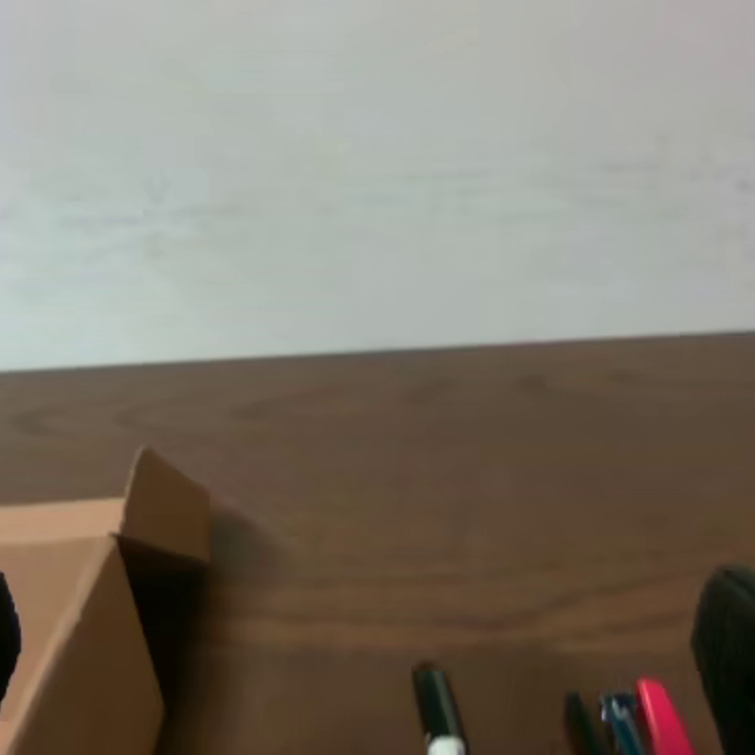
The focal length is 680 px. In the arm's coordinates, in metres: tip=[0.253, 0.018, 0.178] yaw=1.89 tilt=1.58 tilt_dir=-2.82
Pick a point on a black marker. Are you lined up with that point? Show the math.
Black marker: pixel (433, 709)
Spot straight below the gripper: below the picture
Offset right in the picture ≈ 0.017 m
Offset up in the picture ≈ 0.128 m
Picture right, in the arm's axes = (cos(yaw), sin(yaw)) = (cos(1.89), sin(1.89)) = (-0.314, 0.949)
Picture up, in the arm's axes = (-sin(yaw), cos(yaw)) = (-0.949, -0.314)
Move = offset right × picture right + offset up × picture up = 0.017 × (-0.314, 0.949) + 0.128 × (-0.949, -0.314) = (-0.127, -0.024) m
Goal = tip + move = (0.253, 0.018) + (-0.127, -0.024) = (0.126, -0.006) m
Distance to move = √((-0.127)² + (-0.024)²) = 0.129 m
Lined up (within 0.02 m)? 0.129 ≥ 0.02, so no
